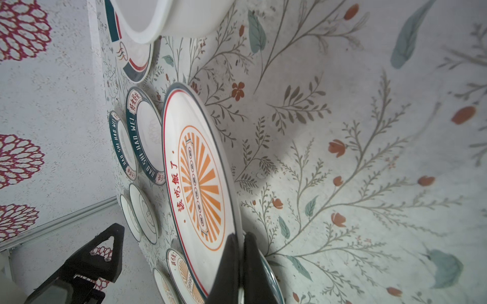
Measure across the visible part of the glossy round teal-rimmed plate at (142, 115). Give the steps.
True size ≈ 18.2 cm
Edges: (138, 88), (154, 182)
Apparent size = √((154 - 138)² + (182 - 88)²) = 95 px
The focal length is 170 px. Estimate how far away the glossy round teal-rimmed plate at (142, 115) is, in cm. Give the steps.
Distance from the camera = focal length × true size / apparent size = 170 × 18.2 / 95 = 32.6 cm
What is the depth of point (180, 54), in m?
0.23
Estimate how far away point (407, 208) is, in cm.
11.2
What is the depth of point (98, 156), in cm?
68.8
